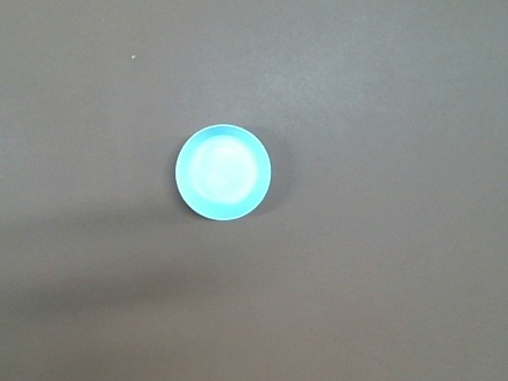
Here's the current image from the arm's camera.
width of the blue bowl in scene (cm): 12.5
camera depth of the blue bowl (cm): 59.4
